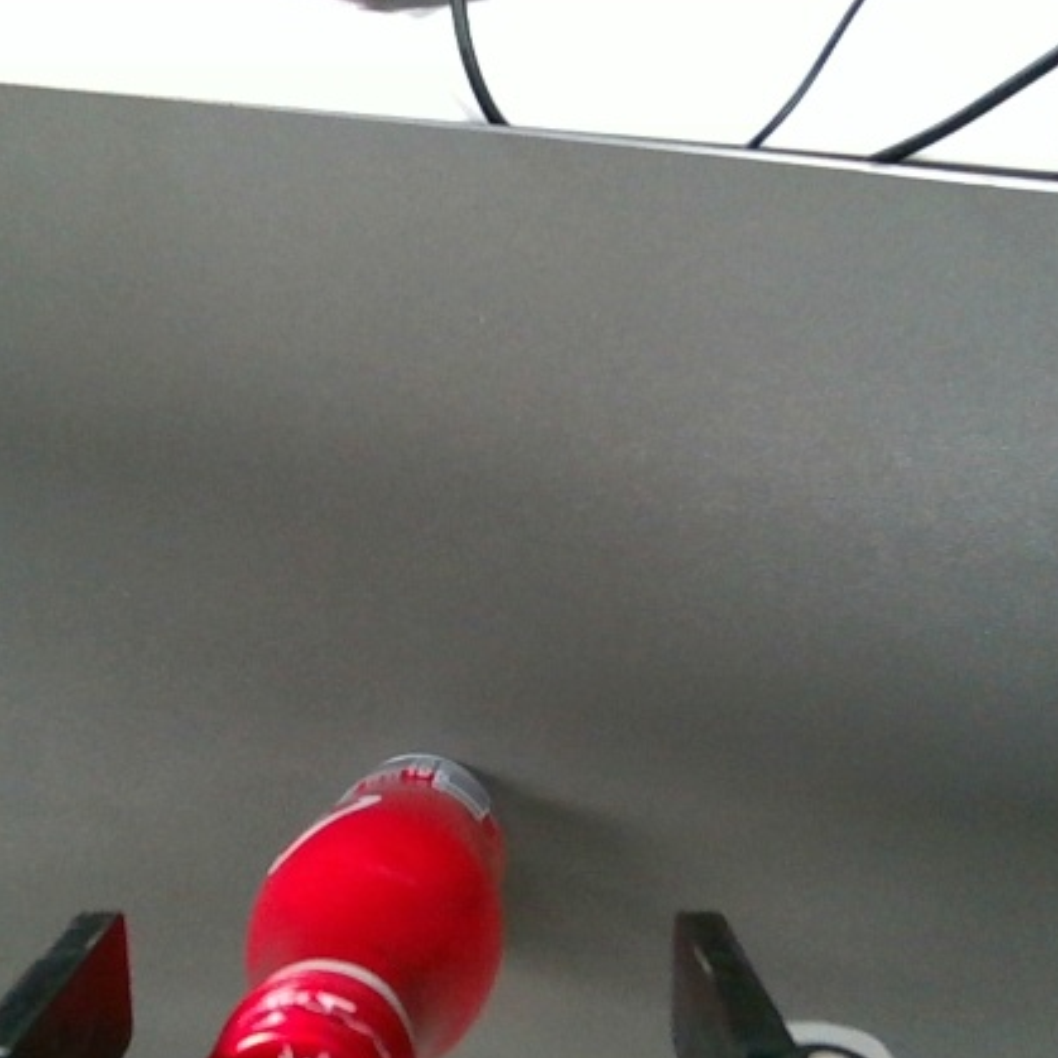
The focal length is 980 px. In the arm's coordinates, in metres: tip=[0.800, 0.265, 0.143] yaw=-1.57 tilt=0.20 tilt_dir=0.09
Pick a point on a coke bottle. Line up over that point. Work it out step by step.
Coke bottle: at (364, 993)
Spot straight below the gripper: (389, 934)
Error right in the image ≈ -0.002 m
Error up in the image ≈ -0.003 m
Image right, in the arm's axes = (cos(yaw), sin(yaw)) = (cos(-1.57), sin(-1.57)) = (0.001, -1.000)
Image up, in the arm's axes = (-sin(yaw), cos(yaw)) = (1.000, 0.001)
Move = error right × image right + error up × image up = -0.002 × (0.001, -1.000) + (-0.003) × (1.000, 0.001) = (-0.003, 0.002) m
Goal = tip + move = (0.800, 0.265) + (-0.003, 0.002) = (0.797, 0.267) m
Length of the move = √((-0.003)² + 0.002²) = 0.004 m
Already lined up (within 0.02 m)? 0.004 < 0.02, so yes
